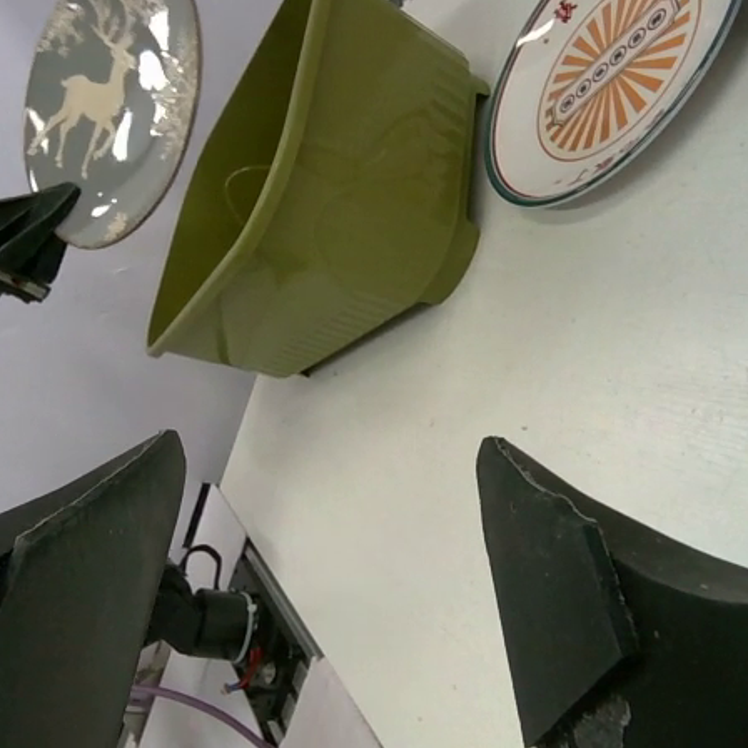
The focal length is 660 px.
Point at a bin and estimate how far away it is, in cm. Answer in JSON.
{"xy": [321, 226], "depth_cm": 43.2}
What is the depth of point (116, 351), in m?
0.848
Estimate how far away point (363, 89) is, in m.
0.449
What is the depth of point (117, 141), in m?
0.466
